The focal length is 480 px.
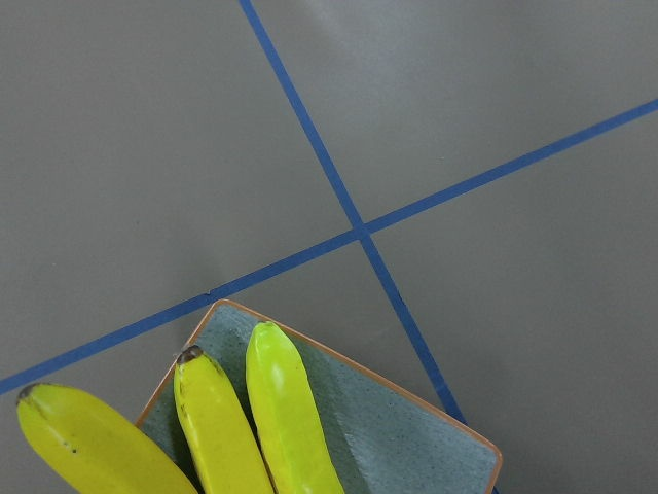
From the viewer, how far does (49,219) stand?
1.289ft

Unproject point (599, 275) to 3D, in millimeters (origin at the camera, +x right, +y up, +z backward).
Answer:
(229, -22, -403)

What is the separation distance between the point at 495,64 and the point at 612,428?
335mm

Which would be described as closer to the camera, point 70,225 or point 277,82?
point 70,225

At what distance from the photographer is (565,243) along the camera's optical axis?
0.41 meters

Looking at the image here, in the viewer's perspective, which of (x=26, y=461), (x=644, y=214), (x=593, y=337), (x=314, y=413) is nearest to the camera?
(x=314, y=413)

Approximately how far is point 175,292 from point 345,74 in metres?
0.25

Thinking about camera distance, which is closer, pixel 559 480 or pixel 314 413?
pixel 314 413

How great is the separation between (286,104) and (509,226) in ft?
0.74

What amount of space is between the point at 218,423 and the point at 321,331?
119 millimetres

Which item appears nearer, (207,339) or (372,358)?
(207,339)

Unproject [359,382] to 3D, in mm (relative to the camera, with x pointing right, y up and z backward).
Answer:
(20, -88, -314)

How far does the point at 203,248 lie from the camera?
0.39 metres

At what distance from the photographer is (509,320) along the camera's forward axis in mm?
389

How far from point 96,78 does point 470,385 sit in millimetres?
419

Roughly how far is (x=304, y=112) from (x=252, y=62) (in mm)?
72

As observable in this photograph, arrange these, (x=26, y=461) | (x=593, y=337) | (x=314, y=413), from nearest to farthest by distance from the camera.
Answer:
(x=314, y=413) < (x=26, y=461) < (x=593, y=337)

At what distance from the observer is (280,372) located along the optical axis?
29.3 cm

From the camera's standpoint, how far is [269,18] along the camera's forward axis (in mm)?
461

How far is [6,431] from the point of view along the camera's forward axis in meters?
0.35

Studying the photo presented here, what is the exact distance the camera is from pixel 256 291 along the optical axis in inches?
15.14

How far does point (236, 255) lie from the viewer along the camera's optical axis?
392 millimetres

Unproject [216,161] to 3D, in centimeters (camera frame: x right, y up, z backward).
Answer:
(-9.8, 7.6, -41.5)
